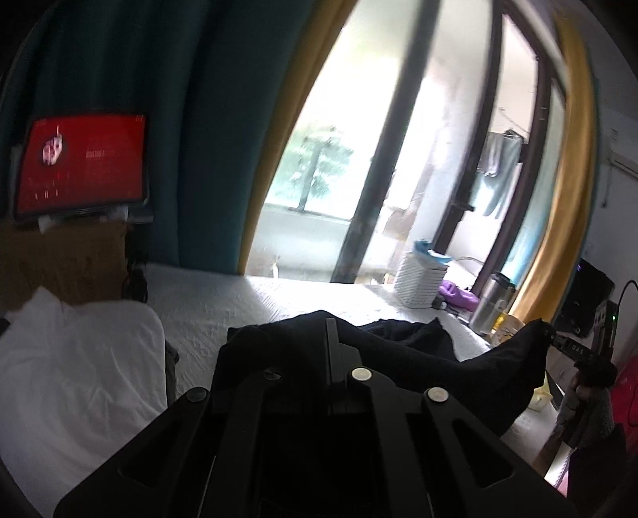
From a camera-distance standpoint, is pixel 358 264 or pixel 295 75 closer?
pixel 295 75

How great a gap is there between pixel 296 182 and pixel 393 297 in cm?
38.0

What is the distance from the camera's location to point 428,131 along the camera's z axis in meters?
0.56

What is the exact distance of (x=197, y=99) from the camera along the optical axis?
0.900 feet

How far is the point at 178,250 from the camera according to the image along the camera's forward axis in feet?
1.41

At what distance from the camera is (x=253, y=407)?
0.199 ft

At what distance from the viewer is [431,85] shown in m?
0.48

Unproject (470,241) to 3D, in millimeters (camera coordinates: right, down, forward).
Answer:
(1536, -224, 2102)

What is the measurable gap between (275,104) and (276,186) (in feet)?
0.70

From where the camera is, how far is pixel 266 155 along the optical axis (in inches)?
14.03

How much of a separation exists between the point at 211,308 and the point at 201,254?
0.416 ft

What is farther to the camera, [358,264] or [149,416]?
[358,264]

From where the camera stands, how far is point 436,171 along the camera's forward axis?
62.7 centimetres

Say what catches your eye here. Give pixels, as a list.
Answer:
- black garment [403,353]
- red-screened tablet [80,163]

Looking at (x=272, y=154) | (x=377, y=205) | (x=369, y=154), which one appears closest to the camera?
(x=272, y=154)

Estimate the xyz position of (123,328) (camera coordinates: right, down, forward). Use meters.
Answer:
(-0.246, 0.083, 0.228)

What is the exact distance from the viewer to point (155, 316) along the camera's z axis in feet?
0.90

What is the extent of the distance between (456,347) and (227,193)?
0.57 m
